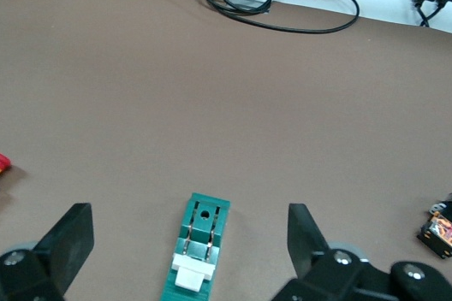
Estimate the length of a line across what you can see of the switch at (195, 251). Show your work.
Actual span ≈ 4.3 cm
Endpoints: (175, 246), (218, 257)
Span in pixels = √((218 - 175)² + (257 - 246)²) = 44 px
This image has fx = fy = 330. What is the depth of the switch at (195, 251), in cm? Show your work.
Depth = focal length · actual span / span in pixels = 330 · 4.3 / 44 = 32.2 cm
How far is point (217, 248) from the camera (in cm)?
32.0
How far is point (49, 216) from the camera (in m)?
0.36
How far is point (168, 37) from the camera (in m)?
0.55
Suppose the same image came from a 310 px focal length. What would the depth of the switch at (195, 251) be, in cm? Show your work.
Depth = focal length · actual span / span in pixels = 310 · 4.3 / 44 = 30.3 cm
